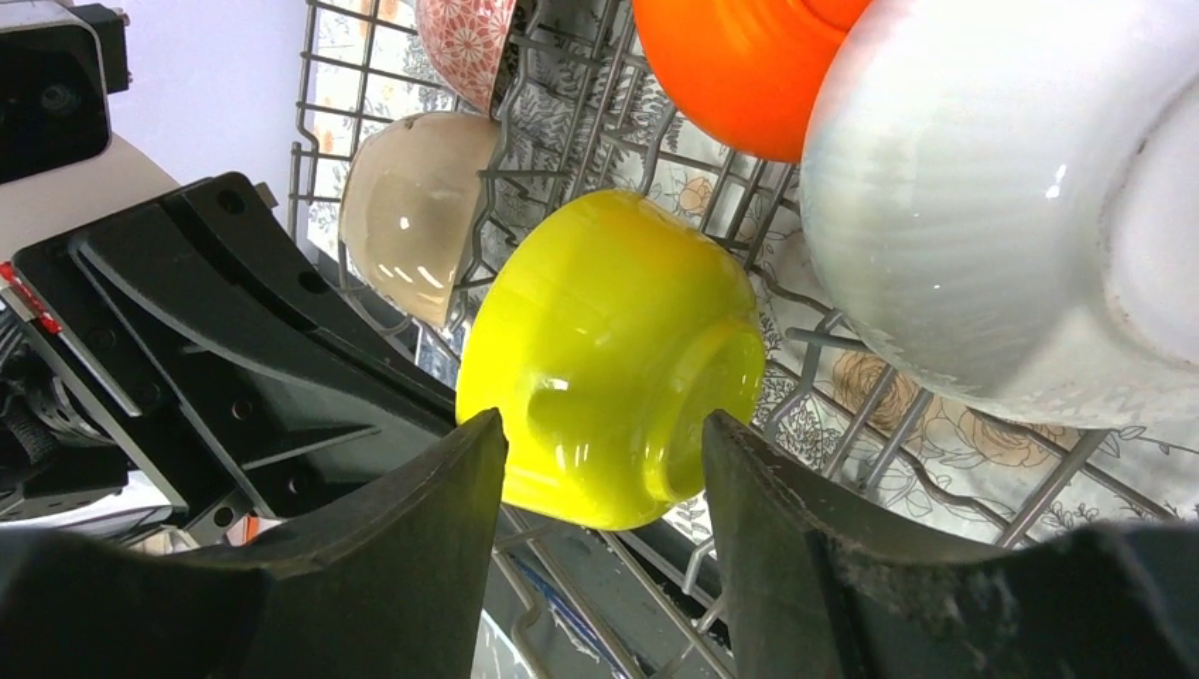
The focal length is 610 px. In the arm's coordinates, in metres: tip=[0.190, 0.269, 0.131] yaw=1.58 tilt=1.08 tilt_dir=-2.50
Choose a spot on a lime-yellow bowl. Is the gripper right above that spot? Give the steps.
Lime-yellow bowl: pixel (614, 347)
Spot straight below the gripper: (605, 421)
Offset right in the image ≈ 0.001 m
Offset up in the image ≈ 0.018 m
Image right, in the arm's axes = (cos(yaw), sin(yaw)) = (cos(1.58), sin(1.58)) = (-0.009, 1.000)
Image up, in the arm's axes = (-sin(yaw), cos(yaw)) = (-1.000, -0.009)
Move = offset right × image right + offset up × image up = 0.001 × (-0.009, 1.000) + 0.018 × (-1.000, -0.009) = (-0.018, 0.001) m
Target = tip + move = (0.190, 0.269) + (-0.018, 0.001) = (0.172, 0.270) m
Distance to move = √((-0.018)² + 0.001²) = 0.018 m
Lined up (within 0.02 m)? 0.018 < 0.02, so yes
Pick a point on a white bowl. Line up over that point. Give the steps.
White bowl: pixel (1001, 176)
Spot straight below the gripper: (605, 421)
Offset right in the image ≈ 0.078 m
Offset up in the image ≈ 0.049 m
Image right, in the arm's axes = (cos(yaw), sin(yaw)) = (cos(1.58), sin(1.58)) = (-0.009, 1.000)
Image up, in the arm's axes = (-sin(yaw), cos(yaw)) = (-1.000, -0.009)
Move = offset right × image right + offset up × image up = 0.078 × (-0.009, 1.000) + 0.049 × (-1.000, -0.009) = (-0.050, 0.078) m
Target = tip + move = (0.190, 0.269) + (-0.050, 0.078) = (0.140, 0.347) m
Distance to move = √((-0.050)² + 0.078²) = 0.093 m
Already lined up (within 0.02 m)? 0.093 ≥ 0.02, so no
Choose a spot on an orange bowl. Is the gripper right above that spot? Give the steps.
Orange bowl: pixel (738, 53)
Spot straight below the gripper: (605, 421)
Offset right in the image ≈ 0.012 m
Offset up in the image ≈ 0.093 m
Image right, in the arm's axes = (cos(yaw), sin(yaw)) = (cos(1.58), sin(1.58)) = (-0.009, 1.000)
Image up, in the arm's axes = (-sin(yaw), cos(yaw)) = (-1.000, -0.009)
Move = offset right × image right + offset up × image up = 0.012 × (-0.009, 1.000) + 0.093 × (-1.000, -0.009) = (-0.093, 0.011) m
Target = tip + move = (0.190, 0.269) + (-0.093, 0.011) = (0.097, 0.280) m
Distance to move = √((-0.093)² + 0.011²) = 0.094 m
Lined up (within 0.02 m)? 0.094 ≥ 0.02, so no
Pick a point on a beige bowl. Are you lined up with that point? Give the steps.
Beige bowl: pixel (413, 187)
Spot straight below the gripper: (605, 421)
Offset right in the image ≈ -0.165 m
Offset up in the image ≈ 0.082 m
Image right, in the arm's axes = (cos(yaw), sin(yaw)) = (cos(1.58), sin(1.58)) = (-0.009, 1.000)
Image up, in the arm's axes = (-sin(yaw), cos(yaw)) = (-1.000, -0.009)
Move = offset right × image right + offset up × image up = -0.165 × (-0.009, 1.000) + 0.082 × (-1.000, -0.009) = (-0.081, -0.166) m
Target = tip + move = (0.190, 0.269) + (-0.081, -0.166) = (0.109, 0.103) m
Distance to move = √((-0.081)² + (-0.166)²) = 0.185 m
Lined up (within 0.02 m)? 0.185 ≥ 0.02, so no
